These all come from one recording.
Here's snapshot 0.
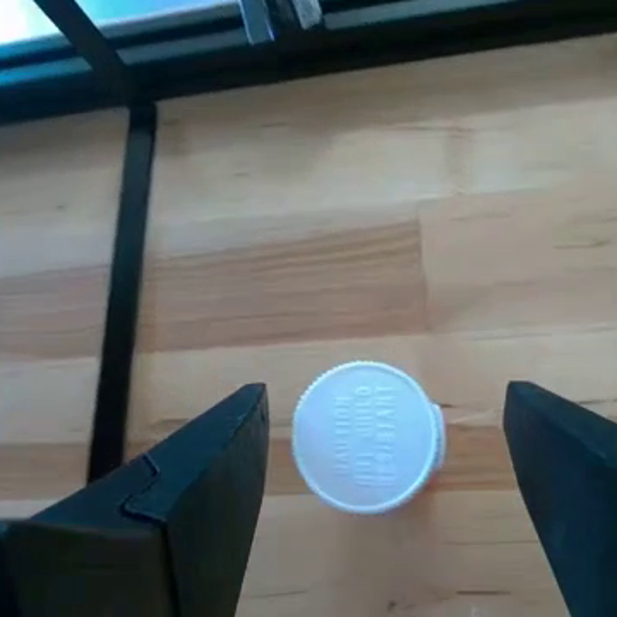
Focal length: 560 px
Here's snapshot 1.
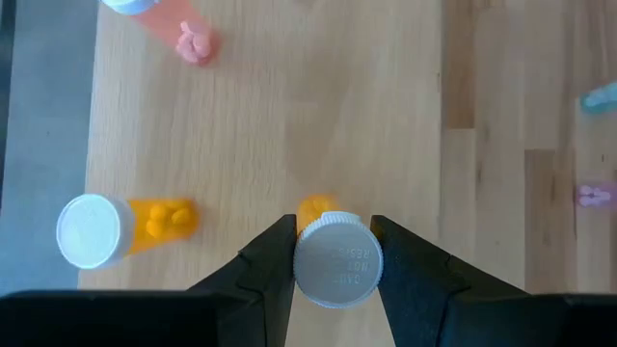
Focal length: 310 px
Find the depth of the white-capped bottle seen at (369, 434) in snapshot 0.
The camera is 98 millimetres from the white-capped bottle seen at (369, 434) in snapshot 0.
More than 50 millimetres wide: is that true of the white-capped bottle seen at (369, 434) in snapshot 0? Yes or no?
no
